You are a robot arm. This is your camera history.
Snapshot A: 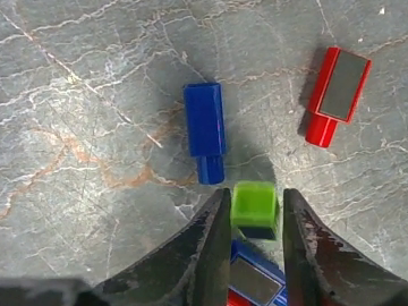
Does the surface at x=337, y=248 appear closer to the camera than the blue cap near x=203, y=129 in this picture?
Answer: Yes
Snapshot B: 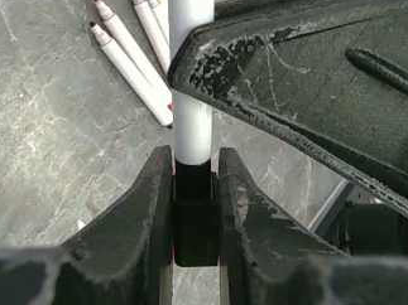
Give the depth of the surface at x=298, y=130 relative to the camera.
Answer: Approx. 108 mm
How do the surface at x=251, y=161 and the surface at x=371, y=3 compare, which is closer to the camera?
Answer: The surface at x=371, y=3
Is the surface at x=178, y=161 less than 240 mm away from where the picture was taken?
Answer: Yes
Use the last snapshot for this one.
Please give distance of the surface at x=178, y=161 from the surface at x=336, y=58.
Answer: Approx. 43 mm
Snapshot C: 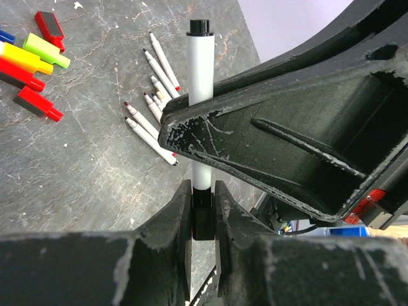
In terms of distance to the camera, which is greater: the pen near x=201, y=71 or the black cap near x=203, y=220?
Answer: The black cap
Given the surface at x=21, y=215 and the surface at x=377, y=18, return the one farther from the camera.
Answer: The surface at x=21, y=215
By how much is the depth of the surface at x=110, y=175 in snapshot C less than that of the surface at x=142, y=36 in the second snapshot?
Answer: 63 mm
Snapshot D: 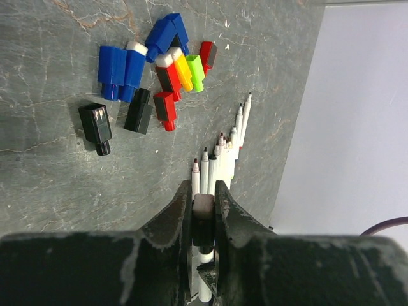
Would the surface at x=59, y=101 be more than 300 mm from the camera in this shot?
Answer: No
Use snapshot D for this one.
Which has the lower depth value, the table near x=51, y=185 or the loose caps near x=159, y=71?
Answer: The table
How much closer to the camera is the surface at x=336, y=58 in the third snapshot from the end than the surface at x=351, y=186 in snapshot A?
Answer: 63 mm
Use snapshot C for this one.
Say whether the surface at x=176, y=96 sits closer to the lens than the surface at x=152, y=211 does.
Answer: No
